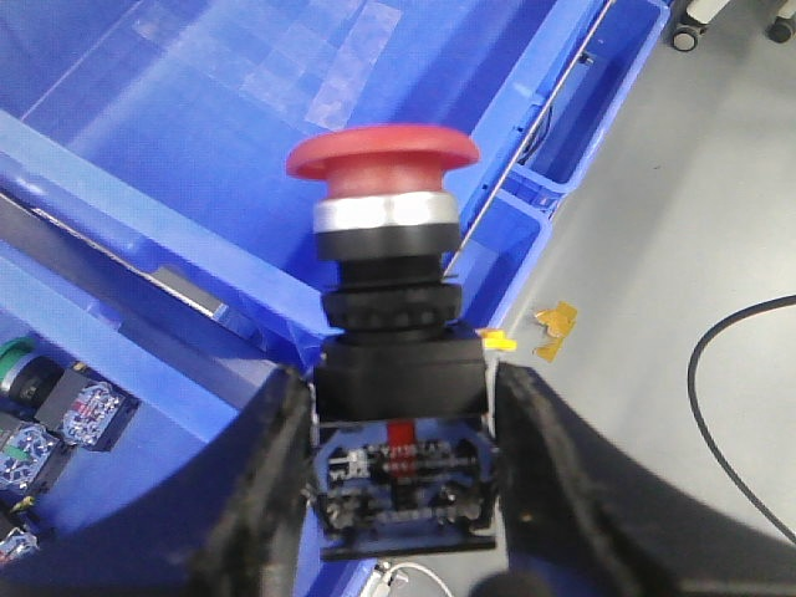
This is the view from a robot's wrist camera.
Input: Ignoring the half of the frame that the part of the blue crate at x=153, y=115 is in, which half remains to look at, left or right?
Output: Right.
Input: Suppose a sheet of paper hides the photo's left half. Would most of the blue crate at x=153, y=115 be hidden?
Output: Yes.
